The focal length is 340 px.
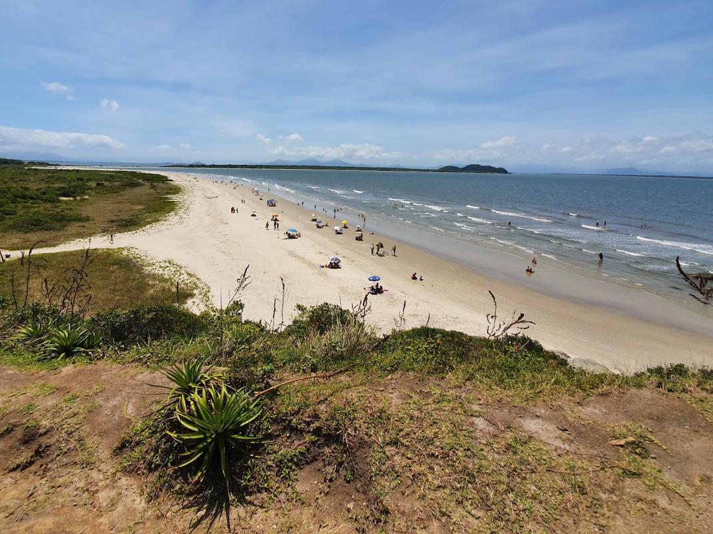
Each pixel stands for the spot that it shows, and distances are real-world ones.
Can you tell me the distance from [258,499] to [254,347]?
357 cm

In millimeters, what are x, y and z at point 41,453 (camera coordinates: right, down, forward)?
(-4632, 2749, 4728)

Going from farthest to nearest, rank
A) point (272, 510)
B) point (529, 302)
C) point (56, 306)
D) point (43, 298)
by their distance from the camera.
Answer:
point (529, 302) → point (43, 298) → point (56, 306) → point (272, 510)

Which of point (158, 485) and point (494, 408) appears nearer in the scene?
point (158, 485)

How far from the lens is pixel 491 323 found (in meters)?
17.8

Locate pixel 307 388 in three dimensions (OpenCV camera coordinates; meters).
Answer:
(-0.90, 2.19, 6.06)

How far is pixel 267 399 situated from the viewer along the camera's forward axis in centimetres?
560

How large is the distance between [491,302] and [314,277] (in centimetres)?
1172

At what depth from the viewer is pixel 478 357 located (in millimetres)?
8070

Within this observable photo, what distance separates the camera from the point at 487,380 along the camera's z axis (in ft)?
22.7

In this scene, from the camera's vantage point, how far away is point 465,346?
8.72 metres

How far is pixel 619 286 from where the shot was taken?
2615 cm

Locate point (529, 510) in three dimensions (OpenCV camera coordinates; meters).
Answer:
(2.13, 3.02, 4.36)

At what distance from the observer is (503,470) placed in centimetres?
482

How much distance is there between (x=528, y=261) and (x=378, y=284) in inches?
672

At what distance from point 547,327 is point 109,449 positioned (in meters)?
19.6

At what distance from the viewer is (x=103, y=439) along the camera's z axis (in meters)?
4.94

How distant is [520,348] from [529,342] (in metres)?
1.26

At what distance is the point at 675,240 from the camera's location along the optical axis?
43771 millimetres

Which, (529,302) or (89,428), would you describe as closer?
(89,428)

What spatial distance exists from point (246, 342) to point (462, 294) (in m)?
18.0

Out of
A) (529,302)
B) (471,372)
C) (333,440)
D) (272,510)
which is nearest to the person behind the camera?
(272,510)
